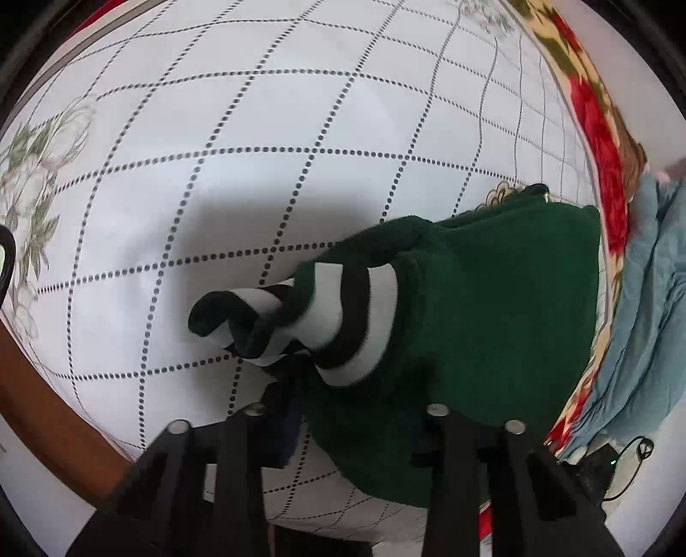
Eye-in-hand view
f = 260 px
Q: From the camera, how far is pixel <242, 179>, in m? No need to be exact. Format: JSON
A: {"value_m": 0.10}
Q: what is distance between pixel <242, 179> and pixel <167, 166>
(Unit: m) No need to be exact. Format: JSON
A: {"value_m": 0.04}
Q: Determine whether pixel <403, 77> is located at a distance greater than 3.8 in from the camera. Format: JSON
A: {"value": true}
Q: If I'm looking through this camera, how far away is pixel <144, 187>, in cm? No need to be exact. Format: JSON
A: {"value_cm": 9}
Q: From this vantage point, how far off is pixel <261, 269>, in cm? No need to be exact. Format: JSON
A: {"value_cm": 11}
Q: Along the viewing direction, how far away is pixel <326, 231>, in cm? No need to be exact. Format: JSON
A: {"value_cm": 12}
